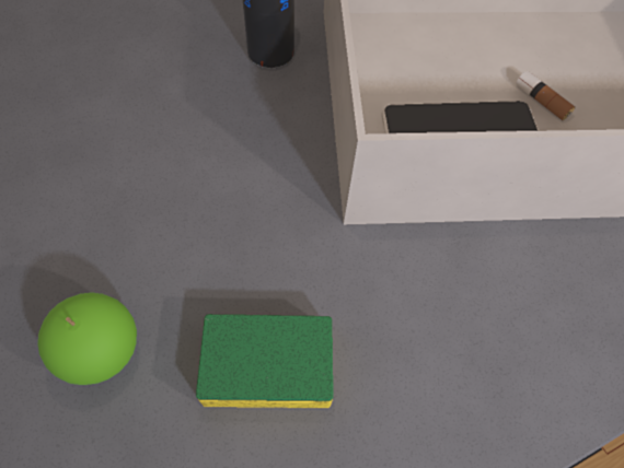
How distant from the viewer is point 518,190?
441 millimetres

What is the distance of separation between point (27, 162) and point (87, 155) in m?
0.06

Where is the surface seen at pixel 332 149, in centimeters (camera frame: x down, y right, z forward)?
(-8.6, 2.1, 51.9)

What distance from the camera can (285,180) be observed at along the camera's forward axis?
19.61 inches

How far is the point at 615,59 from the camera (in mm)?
594

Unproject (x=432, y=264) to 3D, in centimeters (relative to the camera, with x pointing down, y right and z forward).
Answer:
(2.7, 10.9, 45.9)

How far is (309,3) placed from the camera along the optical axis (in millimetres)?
630

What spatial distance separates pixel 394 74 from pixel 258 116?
161 millimetres

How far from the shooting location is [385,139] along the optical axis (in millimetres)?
373

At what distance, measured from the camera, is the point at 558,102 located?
1.753 ft

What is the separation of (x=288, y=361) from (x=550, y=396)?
0.693ft

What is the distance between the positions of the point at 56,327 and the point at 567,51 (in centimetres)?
60.3

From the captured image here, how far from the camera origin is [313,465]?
37.4 centimetres

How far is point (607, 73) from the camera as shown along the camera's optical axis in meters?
0.58

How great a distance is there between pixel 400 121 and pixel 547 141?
0.566ft

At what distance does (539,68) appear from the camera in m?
0.58

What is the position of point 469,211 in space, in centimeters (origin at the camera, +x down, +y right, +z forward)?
(-2.1, 14.4, 46.7)
